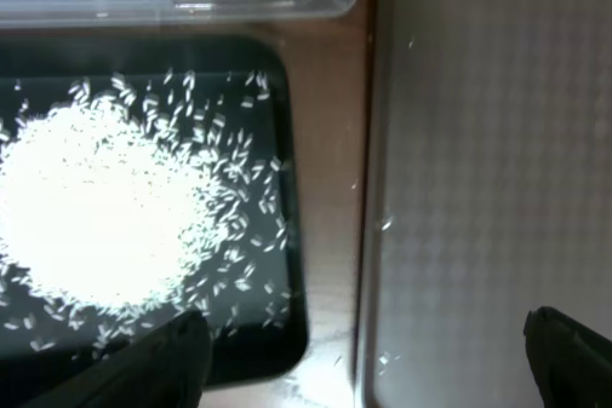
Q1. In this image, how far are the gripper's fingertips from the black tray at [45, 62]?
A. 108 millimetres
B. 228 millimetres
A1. B

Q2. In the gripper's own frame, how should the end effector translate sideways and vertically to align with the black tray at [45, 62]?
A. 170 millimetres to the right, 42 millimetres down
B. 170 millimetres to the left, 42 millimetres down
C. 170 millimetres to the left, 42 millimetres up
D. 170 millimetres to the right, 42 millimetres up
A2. C

